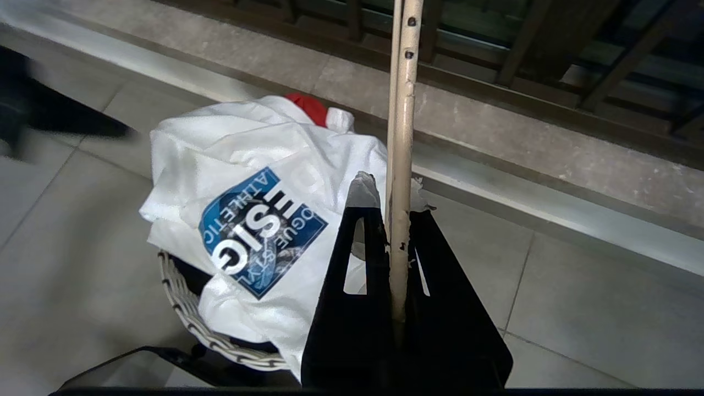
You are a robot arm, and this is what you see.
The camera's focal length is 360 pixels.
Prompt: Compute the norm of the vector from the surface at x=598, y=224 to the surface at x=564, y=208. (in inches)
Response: approximately 3 inches

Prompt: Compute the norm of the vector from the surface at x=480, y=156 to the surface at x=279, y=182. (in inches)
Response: approximately 13 inches

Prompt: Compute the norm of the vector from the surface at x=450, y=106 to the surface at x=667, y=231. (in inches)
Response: approximately 17 inches

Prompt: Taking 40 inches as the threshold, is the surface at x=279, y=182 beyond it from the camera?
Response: nope

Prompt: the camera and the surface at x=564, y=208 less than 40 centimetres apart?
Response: nope

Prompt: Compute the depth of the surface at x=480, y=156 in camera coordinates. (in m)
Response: approximately 0.60 metres

